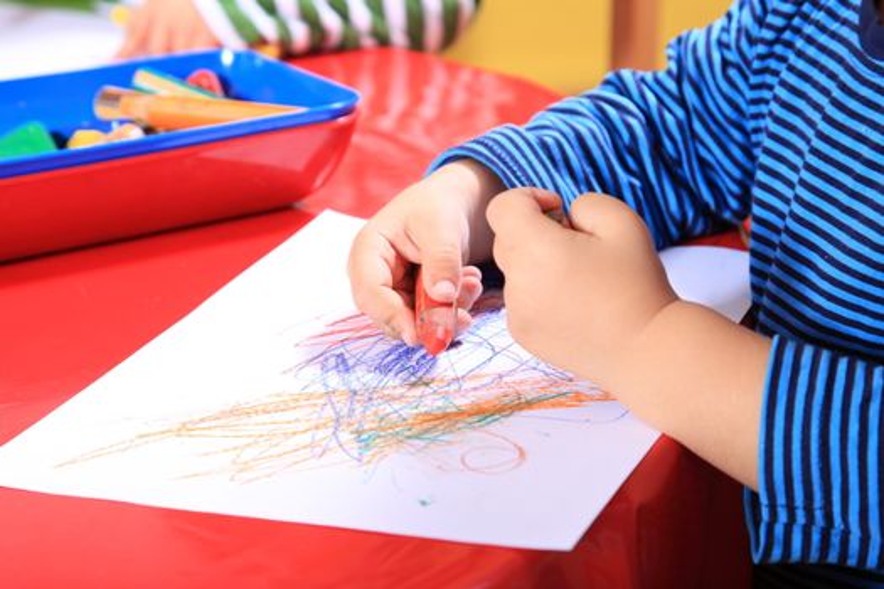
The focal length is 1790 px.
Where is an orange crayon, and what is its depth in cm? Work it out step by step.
Pixel: (179, 110)
Edge pixels: (95, 105), (300, 110)
Apparent span = √((300 - 95)² + (110 - 105)²) = 205 px
Actual span ≈ 8.9 cm
Distance = focal length · actual span / apparent span = 1790 · 8.9 / 205 = 77.7 cm
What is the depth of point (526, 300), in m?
0.606
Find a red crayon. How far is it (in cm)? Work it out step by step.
Pixel: (433, 318)
Edge pixels: (418, 268), (443, 350)
Apparent span = √((443 - 418)² + (350 - 268)²) = 86 px
Actual span ≈ 3.0 cm
Distance = focal length · actual span / apparent span = 1790 · 3.0 / 86 = 62.4 cm
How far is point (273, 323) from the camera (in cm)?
65.8
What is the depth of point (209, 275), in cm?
70.6
